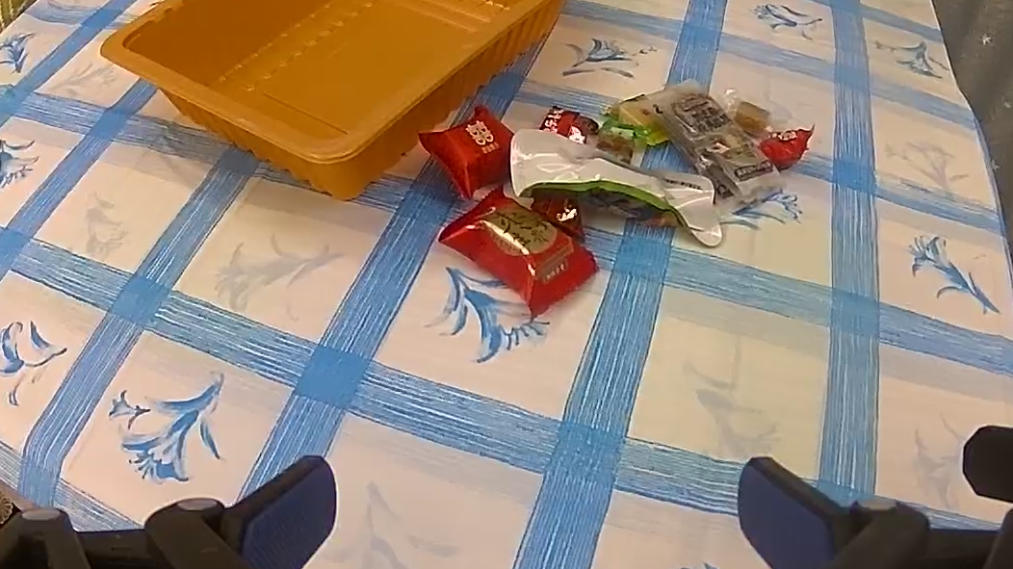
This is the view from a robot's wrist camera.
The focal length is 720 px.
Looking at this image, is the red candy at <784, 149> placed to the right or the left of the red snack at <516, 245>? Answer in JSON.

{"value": "right"}

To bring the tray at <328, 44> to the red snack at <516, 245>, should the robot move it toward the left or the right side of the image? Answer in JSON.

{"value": "right"}

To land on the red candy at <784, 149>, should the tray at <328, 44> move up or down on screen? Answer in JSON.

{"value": "down"}

